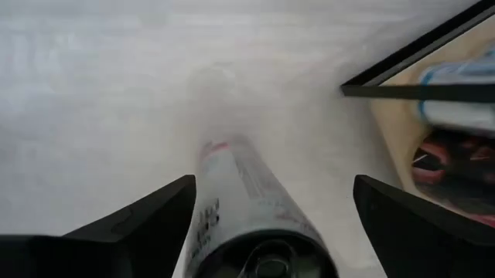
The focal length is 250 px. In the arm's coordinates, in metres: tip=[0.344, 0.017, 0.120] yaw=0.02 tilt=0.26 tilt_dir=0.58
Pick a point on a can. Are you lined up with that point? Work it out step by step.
Can: at (255, 239)
Spot straight below the gripper: (272, 184)
Error right in the image ≈ -0.015 m
Error up in the image ≈ -0.006 m
Image right, in the arm's axes = (cos(yaw), sin(yaw)) = (cos(0.02), sin(0.02)) = (1.000, 0.020)
Image up, in the arm's axes = (-sin(yaw), cos(yaw)) = (-0.020, 1.000)
Move = error right · image right + error up · image up = -0.015 · (1.000, 0.020) + (-0.006) · (-0.020, 1.000) = (-0.015, -0.006) m
Target = tip + move = (0.344, 0.017) + (-0.015, -0.006) = (0.329, 0.011) m
Length of the move = √((-0.015)² + (-0.006)²) = 0.016 m
Lined up (within 0.02 m)? 0.016 < 0.02, so yes
